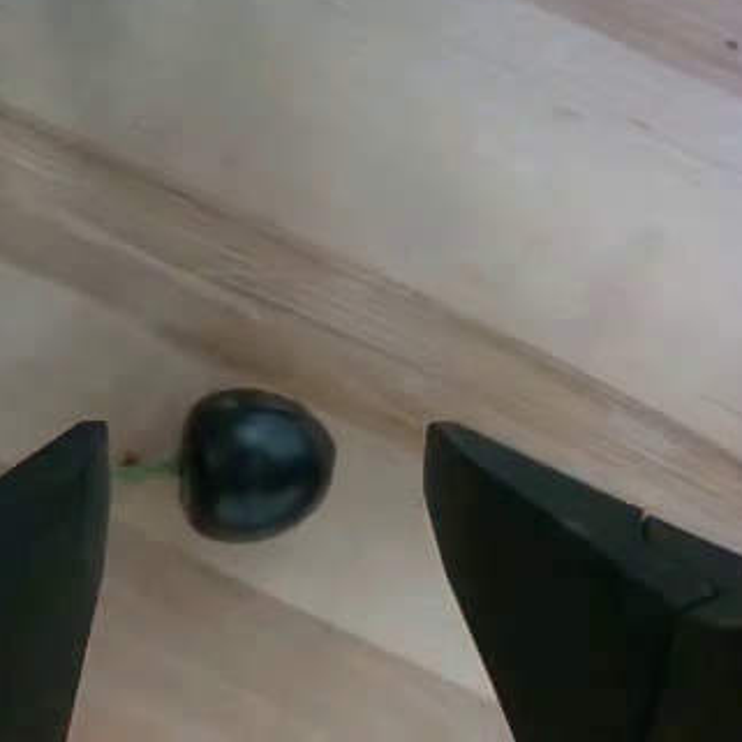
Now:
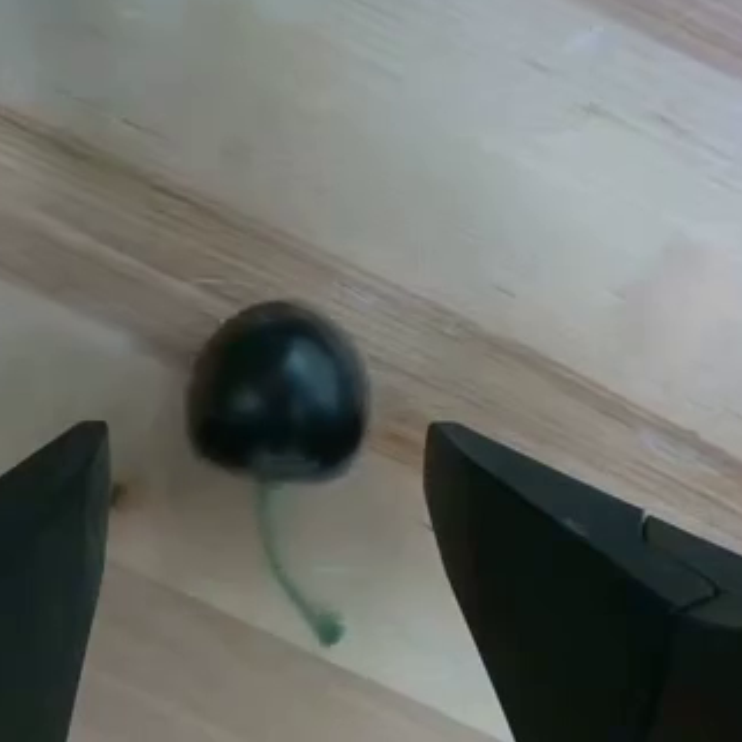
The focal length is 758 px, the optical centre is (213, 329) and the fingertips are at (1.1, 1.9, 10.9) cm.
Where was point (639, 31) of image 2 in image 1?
[612, 39]
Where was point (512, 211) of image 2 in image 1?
[491, 208]
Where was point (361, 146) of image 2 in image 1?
[353, 150]
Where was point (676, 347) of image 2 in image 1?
[645, 333]
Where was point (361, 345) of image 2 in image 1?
[352, 331]
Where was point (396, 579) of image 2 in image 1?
[387, 547]
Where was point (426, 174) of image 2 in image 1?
[412, 174]
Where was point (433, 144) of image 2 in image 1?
[419, 147]
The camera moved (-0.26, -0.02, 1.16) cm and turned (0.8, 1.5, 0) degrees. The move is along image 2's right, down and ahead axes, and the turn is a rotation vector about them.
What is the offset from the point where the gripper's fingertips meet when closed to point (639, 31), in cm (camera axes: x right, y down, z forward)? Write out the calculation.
Match in image 1: (612, 39)
Lens distortion: small
With the camera's turn undone = (612, 39) rotated by (-0.8, -1.5, 0) degrees = (585, 55)
Shift in x = 585 - 639 = -54 px
Pixels from centre = 585 - 213 = 372 px
Depth = (focal length × move right - pixels from centre × move ahead) / shift = (758 × (-0.26) - 372 × 1.16) / (-54) = (-197.08 - 431.52) / (-54) = -628.6 / (-54) = 11.6 cm
Right of the camera = (x - centre x) × depth / focal length = (639 - 213) × 11.6 / 758 = 6.5 cm
Down from the camera = (y - centre y) × depth / focal length = (31 - 329) × 11.6 / 758 = -4.6 cm
Offset = (right, down, depth) - fingertips = (6.5, -4.6, 11.6) - (1.1, 1.9, 10.9) = (5.4, -6.5, 0.7) cm
Would the fingertips close on that exact spot? no
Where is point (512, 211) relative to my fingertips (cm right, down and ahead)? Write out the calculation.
Match in image 1: (491, 208)
Lens distortion: small
With the camera's turn undone = (491, 208) rotated by (-0.8, -1.5, 0) degrees = (468, 220)
Shift in x = 468 - 512 = -44 px
Pixels from centre = 468 - 213 = 255 px
Depth = (focal length × move right - pixels from centre × move ahead) / shift = (758 × (-0.26) - 255 × 1.16) / (-44) = (-197.08 - 295.8) / (-44) = -492.88 / (-44) = 11.2 cm
Right of the camera = (x - centre x) × depth / focal length = (512 - 213) × 11.2 / 758 = 4.4 cm
Down from the camera = (y - centre y) × depth / focal length = (211 - 329) × 11.2 / 758 = -1.7 cm
Offset = (right, down, depth) - fingertips = (4.4, -1.7, 11.2) - (1.1, 1.9, 10.9) = (3.3, -3.6, 0.3) cm
Would the fingertips close on that exact spot? no
